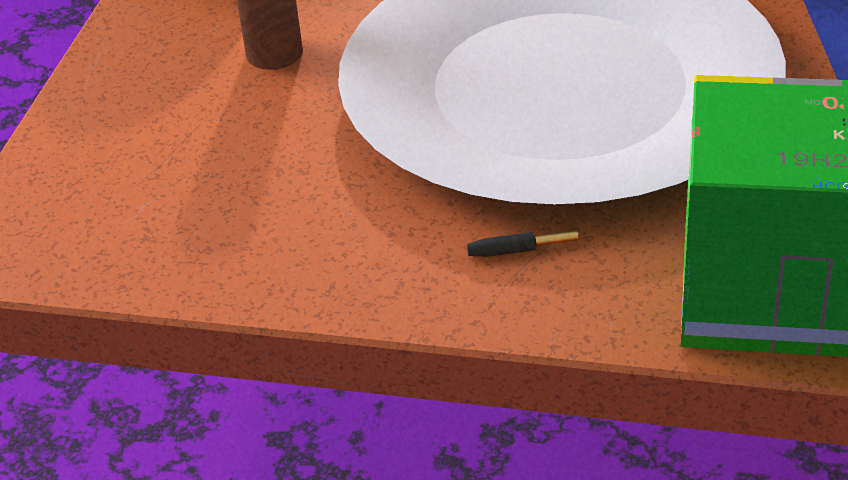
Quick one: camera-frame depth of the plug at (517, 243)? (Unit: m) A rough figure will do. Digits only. 0.62
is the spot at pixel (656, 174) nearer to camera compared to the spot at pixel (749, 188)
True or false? False
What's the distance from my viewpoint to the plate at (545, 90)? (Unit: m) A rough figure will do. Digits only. 0.70
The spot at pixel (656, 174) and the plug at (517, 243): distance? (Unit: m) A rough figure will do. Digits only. 0.06
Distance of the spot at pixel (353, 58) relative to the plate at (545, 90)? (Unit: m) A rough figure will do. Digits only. 0.09
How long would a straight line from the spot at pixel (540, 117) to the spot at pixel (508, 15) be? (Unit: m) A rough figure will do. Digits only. 0.08
